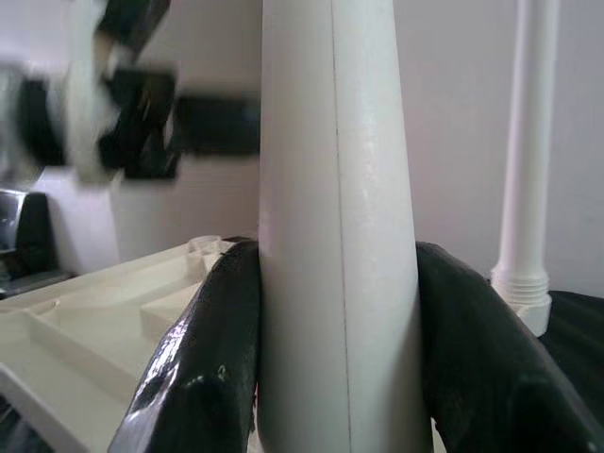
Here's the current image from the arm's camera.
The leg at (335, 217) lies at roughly 7.2 cm from the camera.
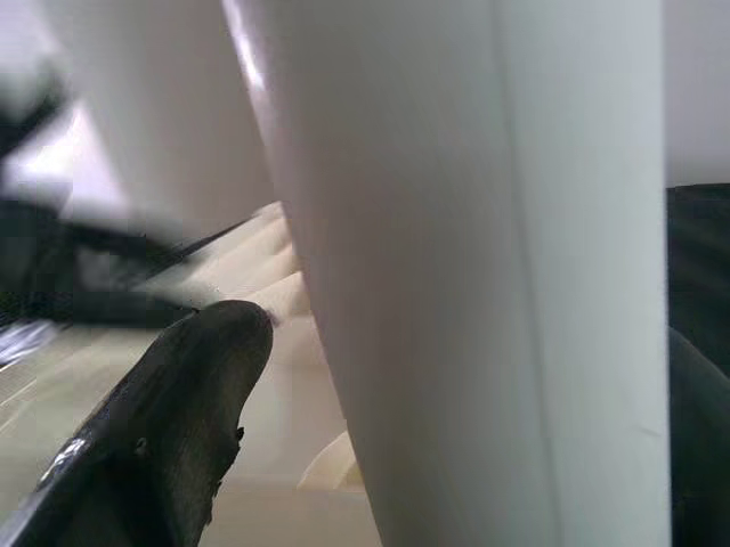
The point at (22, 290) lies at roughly 17.8 cm from the camera.
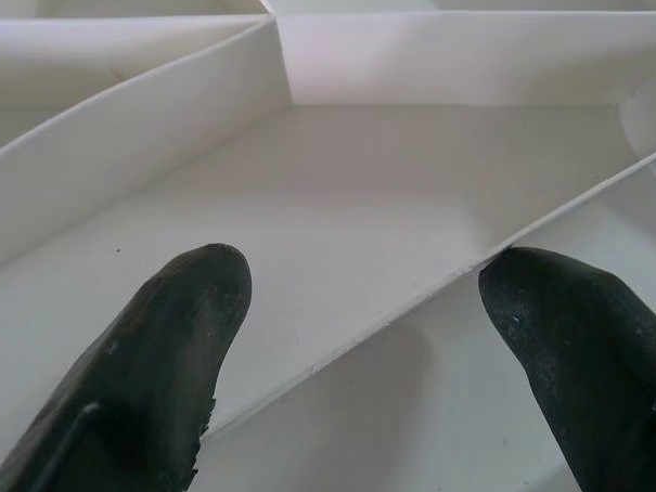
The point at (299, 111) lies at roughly 16.6 cm from the camera.
